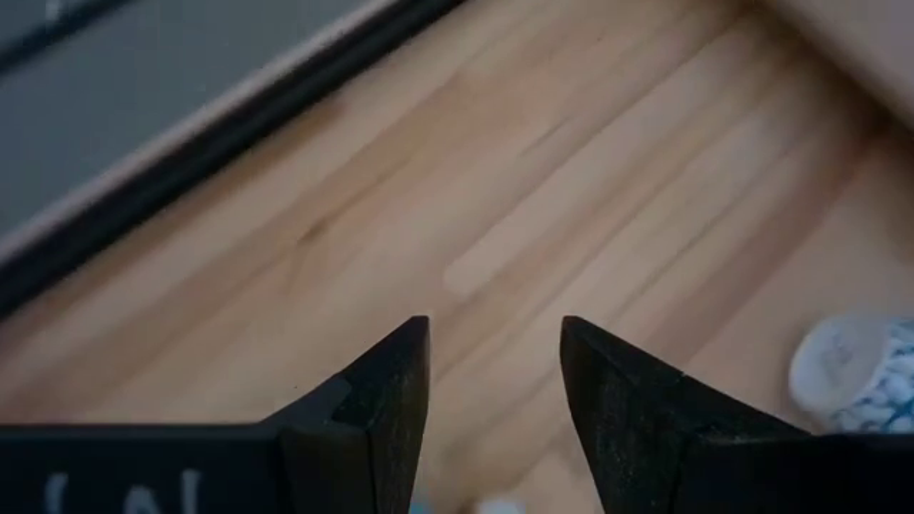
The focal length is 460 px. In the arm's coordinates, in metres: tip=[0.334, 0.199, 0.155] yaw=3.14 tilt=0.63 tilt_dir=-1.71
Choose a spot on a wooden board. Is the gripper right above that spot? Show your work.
Wooden board: pixel (610, 162)
Going straight down, the gripper lands at: (451, 371)
Gap right in the picture ≈ 0.105 m
Gap up in the picture ≈ 0.134 m
Picture right, in the arm's axes = (cos(yaw), sin(yaw)) = (cos(3.14), sin(3.14)) = (-1.000, 0.002)
Picture up, in the arm's axes = (-sin(yaw), cos(yaw)) = (-0.002, -1.000)
Move = gap right × picture right + gap up × picture up = 0.105 × (-1.000, 0.002) + 0.134 × (-0.002, -1.000) = (-0.105, -0.134) m
Goal = tip + move = (0.334, 0.199) + (-0.105, -0.134) = (0.229, 0.065) m
Distance to move = √((-0.105)² + (-0.134)²) = 0.170 m
Lined up (within 0.02 m)? 0.170 ≥ 0.02, so no
